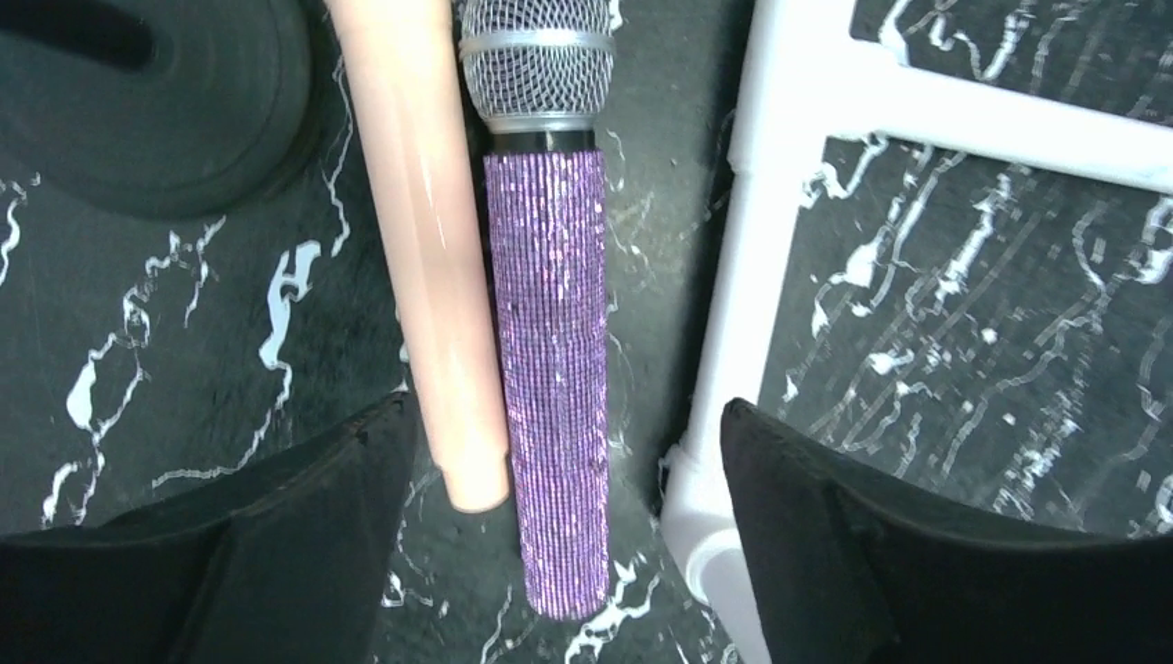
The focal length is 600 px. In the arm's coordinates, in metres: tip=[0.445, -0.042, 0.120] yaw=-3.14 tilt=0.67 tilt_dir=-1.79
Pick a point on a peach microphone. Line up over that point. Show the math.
Peach microphone: at (422, 249)
Spot straight below the gripper: (537, 349)
Offset right in the picture ≈ -0.038 m
Offset up in the picture ≈ 0.034 m
Picture right, in the arm's axes = (cos(yaw), sin(yaw)) = (cos(-3.14), sin(-3.14)) = (-1.000, -0.002)
Picture up, in the arm's axes = (-sin(yaw), cos(yaw)) = (0.002, -1.000)
Move = offset right × picture right + offset up × picture up = -0.038 × (-1.000, -0.002) + 0.034 × (0.002, -1.000) = (0.038, -0.034) m
Goal = tip + move = (0.445, -0.042) + (0.038, -0.034) = (0.483, -0.076) m
Length of the move = √(0.038² + (-0.034)²) = 0.051 m
Already lined up (within 0.02 m)? 0.051 ≥ 0.02, so no
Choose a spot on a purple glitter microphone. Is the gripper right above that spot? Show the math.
Purple glitter microphone: at (553, 360)
Spot straight below the gripper: (537, 349)
Offset right in the picture ≈ 0.006 m
Offset up in the picture ≈ -0.004 m
Picture right, in the arm's axes = (cos(yaw), sin(yaw)) = (cos(-3.14), sin(-3.14)) = (-1.000, -0.002)
Picture up, in the arm's axes = (-sin(yaw), cos(yaw)) = (0.002, -1.000)
Move = offset right × picture right + offset up × picture up = 0.006 × (-1.000, -0.002) + (-0.004) × (0.002, -1.000) = (-0.006, 0.004) m
Goal = tip + move = (0.445, -0.042) + (-0.006, 0.004) = (0.439, -0.038) m
Length of the move = √((-0.006)² + 0.004²) = 0.007 m
Lined up (within 0.02 m)? 0.007 < 0.02, so yes
